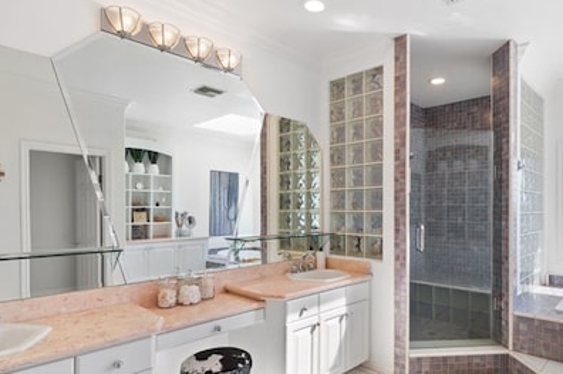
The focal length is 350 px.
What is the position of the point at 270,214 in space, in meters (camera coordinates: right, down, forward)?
(-0.06, 0.24, 2.97)

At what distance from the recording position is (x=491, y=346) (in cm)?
267

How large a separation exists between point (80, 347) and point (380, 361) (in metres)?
2.23

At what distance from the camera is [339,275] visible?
9.68ft

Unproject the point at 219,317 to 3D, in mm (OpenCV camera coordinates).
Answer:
(-343, 776, 2085)

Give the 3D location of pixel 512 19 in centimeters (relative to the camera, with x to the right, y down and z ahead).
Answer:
(166, -119, 239)

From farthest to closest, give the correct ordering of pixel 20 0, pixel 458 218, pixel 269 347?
pixel 458 218 → pixel 269 347 → pixel 20 0

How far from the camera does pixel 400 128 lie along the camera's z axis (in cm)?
275

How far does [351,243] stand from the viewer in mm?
3098

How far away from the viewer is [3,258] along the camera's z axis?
71.2 inches

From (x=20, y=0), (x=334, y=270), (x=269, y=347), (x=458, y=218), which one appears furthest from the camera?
(x=458, y=218)

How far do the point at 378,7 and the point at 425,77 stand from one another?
1.40 m

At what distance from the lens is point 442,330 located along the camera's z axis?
3.01 meters

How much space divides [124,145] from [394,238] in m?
2.00

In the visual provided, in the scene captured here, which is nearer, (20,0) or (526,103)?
(20,0)

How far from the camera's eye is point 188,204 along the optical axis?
246cm

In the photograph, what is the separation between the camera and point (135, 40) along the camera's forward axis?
7.50ft

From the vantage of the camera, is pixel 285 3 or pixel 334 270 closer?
pixel 285 3

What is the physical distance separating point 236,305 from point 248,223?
728 millimetres

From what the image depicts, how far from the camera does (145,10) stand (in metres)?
2.33

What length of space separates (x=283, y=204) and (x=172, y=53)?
138 centimetres

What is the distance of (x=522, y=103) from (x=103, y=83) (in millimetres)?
3345
